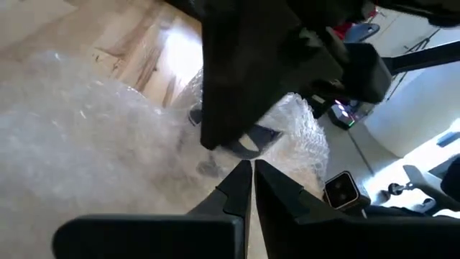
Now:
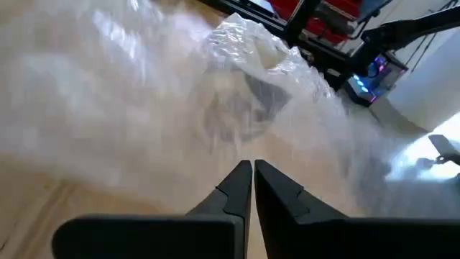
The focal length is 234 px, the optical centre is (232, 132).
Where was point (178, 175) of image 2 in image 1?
[165, 202]
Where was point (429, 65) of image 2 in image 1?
[402, 96]
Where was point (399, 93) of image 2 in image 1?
[376, 119]
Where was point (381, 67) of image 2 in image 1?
hidden
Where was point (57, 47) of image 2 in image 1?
[48, 58]
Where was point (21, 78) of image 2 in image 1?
[5, 89]
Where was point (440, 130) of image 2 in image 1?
[410, 157]
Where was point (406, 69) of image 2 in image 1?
[382, 98]
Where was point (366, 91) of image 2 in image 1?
[346, 115]
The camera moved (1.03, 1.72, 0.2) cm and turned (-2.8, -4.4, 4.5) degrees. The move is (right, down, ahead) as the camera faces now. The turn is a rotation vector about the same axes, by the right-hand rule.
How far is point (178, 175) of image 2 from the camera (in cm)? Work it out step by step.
Match in image 1: (165, 202)
Lens distortion: small
Corrected for the turn = (165, 202) rotated by (2.8, 4.4, -4.5) degrees = (190, 193)
Parallax in y = 193 - 175 = 18 px
Pixels from centre = 193 - 132 = 61 px
Depth = (focal length * move down - pixels from centre * move ahead) / parallax = (234 * 1.72 - 61 * 0.2) / 18 = (402.48 - 12.2) / 18 = 390.28 / 18 = 21.7 cm
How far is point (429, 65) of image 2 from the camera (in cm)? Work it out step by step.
Match in image 1: (402, 96)
Lens distortion: small
Corrected for the turn = (402, 96) rotated by (2.8, 4.4, -4.5) degrees = (429, 67)
Parallax in y = 67 - 65 = 2 px, too small to triangulate
Depth ~ 288.4 cm
